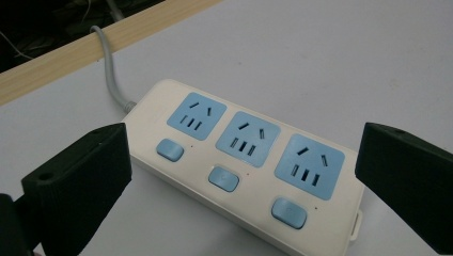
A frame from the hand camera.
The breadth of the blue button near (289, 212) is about 1 centimeter.
